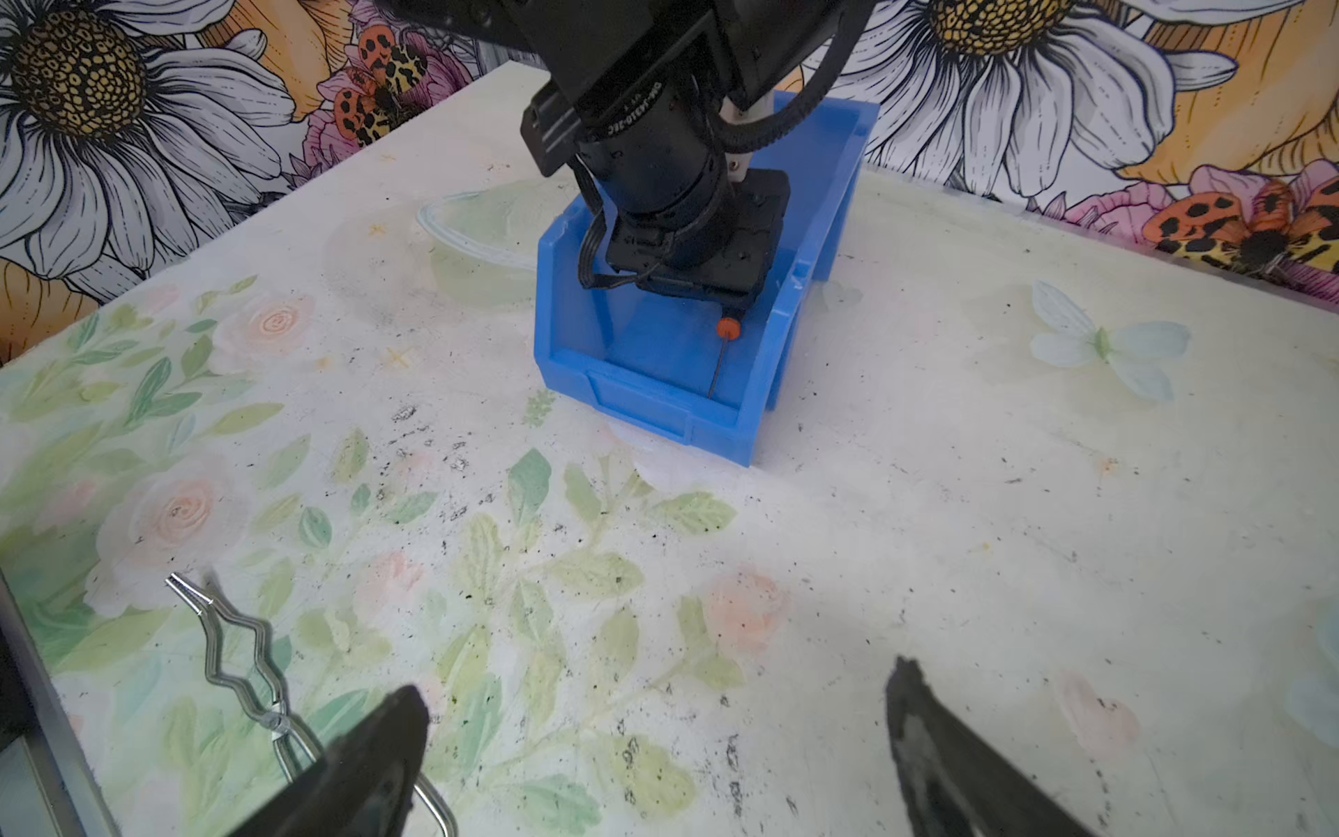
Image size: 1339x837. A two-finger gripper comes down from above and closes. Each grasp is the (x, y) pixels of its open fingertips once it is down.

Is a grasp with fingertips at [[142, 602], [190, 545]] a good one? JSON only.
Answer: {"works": false, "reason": "misses"}

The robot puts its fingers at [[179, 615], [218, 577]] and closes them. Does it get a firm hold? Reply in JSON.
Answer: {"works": true}

